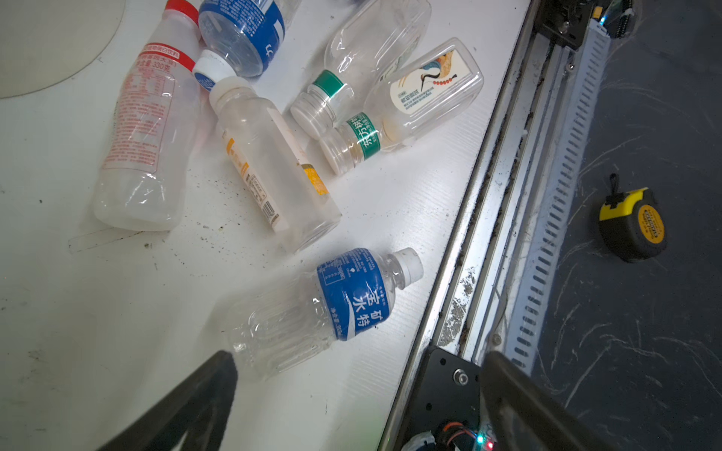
Looking down the gripper's axis, how far ahead of the tips is the Pocari Sweat bottle at pixel (362, 277) in centimeters?
Answer:
9.7 centimetres
Verify: TCP axis passes within 1.4 centimetres of the Pocari Sweat bottle at pixel (362, 277). (Y/N)
Answer:
N
